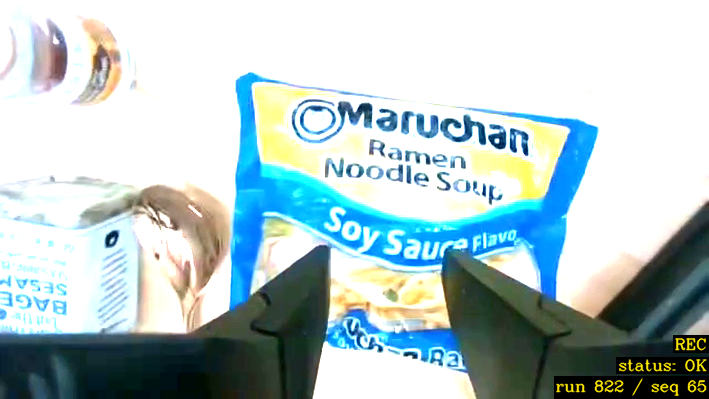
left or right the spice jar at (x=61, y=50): Left.
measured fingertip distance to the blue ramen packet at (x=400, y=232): 1 in.
